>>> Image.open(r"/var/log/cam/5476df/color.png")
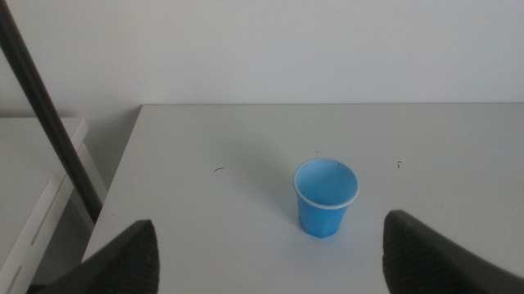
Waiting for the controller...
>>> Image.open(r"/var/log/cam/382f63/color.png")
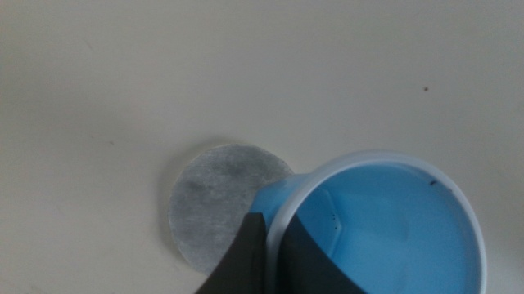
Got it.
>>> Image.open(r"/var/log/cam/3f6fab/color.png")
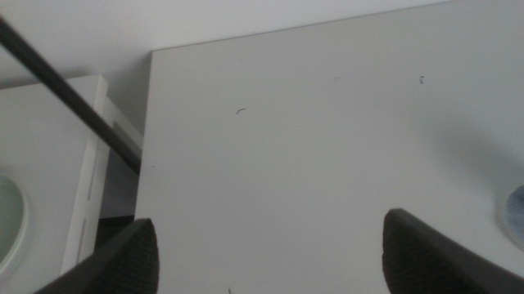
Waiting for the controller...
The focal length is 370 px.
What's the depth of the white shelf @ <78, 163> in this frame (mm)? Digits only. 524
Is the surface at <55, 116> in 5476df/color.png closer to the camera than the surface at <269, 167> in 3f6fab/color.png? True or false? True
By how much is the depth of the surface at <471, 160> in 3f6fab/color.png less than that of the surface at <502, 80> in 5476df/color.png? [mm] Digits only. 157
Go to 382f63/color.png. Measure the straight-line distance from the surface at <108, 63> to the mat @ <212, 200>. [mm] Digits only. 112
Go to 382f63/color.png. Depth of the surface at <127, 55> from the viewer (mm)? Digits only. 245
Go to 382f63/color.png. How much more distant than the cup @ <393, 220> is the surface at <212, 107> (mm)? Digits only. 81
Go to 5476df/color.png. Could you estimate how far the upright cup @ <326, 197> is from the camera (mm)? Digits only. 459
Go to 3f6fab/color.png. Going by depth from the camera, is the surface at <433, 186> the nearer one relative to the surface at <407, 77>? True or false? True
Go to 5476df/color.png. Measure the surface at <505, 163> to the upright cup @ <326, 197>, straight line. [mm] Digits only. 277
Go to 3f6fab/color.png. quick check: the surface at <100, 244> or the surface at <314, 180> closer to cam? surface at <314, 180>
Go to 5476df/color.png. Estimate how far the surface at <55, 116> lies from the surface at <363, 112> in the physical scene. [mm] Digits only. 452
